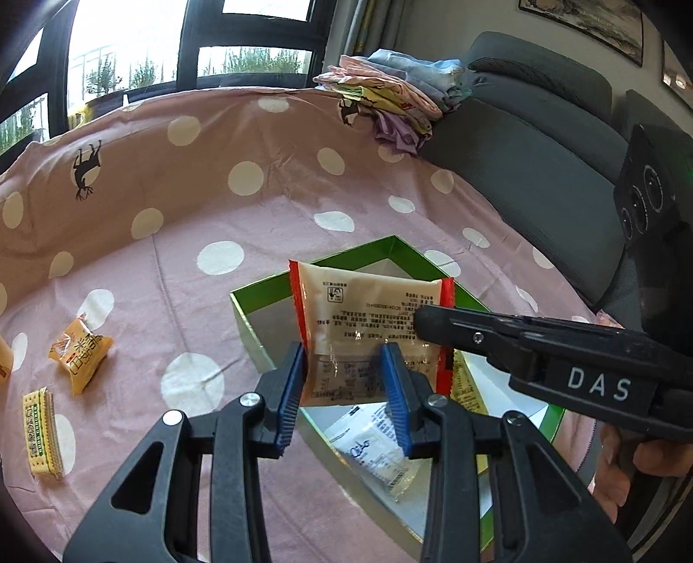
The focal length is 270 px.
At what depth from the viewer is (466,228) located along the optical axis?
56.2 centimetres

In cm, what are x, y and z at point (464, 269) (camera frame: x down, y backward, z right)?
(-2.4, -42.8, 20.0)

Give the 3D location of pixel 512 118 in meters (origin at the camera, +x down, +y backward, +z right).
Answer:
(-0.477, -0.549, 0.475)

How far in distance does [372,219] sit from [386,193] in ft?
0.41

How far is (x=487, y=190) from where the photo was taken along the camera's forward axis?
57.4cm

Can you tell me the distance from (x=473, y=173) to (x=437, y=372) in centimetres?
63.3

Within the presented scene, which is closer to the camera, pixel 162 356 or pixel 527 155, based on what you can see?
pixel 162 356

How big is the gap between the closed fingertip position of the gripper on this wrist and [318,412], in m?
0.12

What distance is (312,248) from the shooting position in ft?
1.23

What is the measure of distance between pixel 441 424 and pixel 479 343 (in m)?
0.04

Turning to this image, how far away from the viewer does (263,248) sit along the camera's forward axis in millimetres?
357

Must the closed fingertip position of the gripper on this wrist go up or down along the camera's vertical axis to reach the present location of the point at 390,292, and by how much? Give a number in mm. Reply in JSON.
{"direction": "up", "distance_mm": 30}

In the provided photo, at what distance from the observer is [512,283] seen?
1.357 feet

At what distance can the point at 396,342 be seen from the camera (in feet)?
0.39

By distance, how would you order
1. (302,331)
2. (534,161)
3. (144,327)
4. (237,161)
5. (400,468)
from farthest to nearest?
(534,161) > (237,161) > (144,327) > (400,468) > (302,331)

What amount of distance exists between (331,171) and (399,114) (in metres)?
0.28

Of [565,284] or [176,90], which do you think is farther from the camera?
[176,90]

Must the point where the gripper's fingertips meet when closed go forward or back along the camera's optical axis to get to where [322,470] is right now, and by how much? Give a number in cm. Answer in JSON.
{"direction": "forward", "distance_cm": 4.5}

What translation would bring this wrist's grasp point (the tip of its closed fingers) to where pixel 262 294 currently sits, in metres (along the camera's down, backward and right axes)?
(-0.024, -0.098, -0.076)

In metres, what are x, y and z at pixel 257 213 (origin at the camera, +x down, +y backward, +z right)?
(-0.115, -0.414, -0.150)

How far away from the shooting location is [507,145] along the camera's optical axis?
0.55 m

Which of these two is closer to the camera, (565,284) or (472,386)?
(472,386)

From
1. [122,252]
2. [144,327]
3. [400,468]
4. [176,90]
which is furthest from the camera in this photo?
[176,90]

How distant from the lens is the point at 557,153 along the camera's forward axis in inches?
18.69

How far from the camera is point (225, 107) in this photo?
0.40 m

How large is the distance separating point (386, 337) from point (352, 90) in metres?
0.67

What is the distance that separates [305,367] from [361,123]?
638 mm
